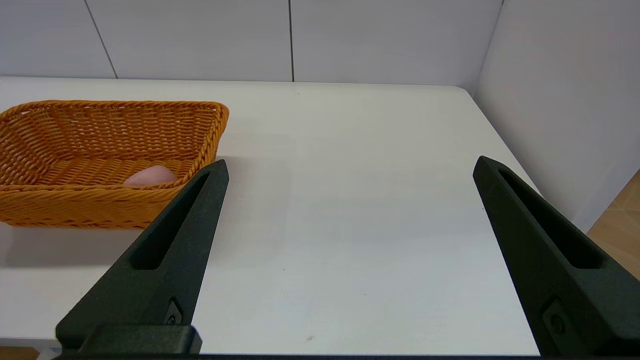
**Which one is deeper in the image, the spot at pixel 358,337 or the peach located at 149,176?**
The peach located at 149,176

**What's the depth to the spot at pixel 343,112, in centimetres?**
58.1 cm

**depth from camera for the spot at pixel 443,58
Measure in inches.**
25.2 in

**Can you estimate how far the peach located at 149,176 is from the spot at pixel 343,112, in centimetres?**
33.7 cm

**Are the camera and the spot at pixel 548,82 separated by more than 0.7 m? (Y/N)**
N

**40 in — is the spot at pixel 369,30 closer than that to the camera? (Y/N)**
Y

